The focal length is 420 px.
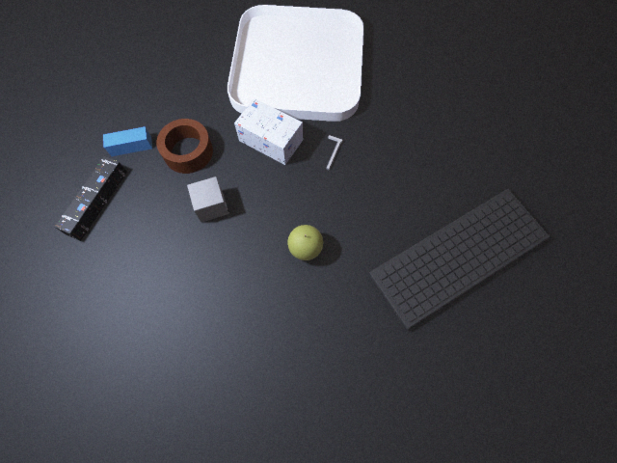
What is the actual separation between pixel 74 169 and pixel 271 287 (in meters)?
0.520

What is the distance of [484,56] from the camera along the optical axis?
3.460 ft

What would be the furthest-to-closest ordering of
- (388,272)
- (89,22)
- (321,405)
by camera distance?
1. (89,22)
2. (388,272)
3. (321,405)

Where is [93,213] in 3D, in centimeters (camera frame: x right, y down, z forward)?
(-44.7, -3.7, 88.3)

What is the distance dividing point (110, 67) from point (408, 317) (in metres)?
0.918

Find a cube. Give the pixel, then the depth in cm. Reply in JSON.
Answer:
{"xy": [207, 199], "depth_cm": 84.5}

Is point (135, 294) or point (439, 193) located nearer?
point (135, 294)

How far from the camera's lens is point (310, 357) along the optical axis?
2.596 feet

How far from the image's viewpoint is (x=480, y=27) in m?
1.090

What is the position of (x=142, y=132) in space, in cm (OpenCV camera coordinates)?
(-36.5, -21.7, 93.0)

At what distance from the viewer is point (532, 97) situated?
3.305 ft

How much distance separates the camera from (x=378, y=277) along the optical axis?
2.732ft

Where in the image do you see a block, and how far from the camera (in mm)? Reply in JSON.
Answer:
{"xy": [127, 141], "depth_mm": 921}

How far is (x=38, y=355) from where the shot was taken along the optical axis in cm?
79.4

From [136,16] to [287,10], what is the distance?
397 millimetres

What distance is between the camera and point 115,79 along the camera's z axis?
40.64 inches

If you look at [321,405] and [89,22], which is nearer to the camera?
[321,405]

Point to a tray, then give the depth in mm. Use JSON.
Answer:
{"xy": [298, 62], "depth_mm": 1046}

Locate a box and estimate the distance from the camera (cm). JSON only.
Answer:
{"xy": [269, 131], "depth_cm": 89.4}

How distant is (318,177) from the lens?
0.931m

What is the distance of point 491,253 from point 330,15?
71.5 cm
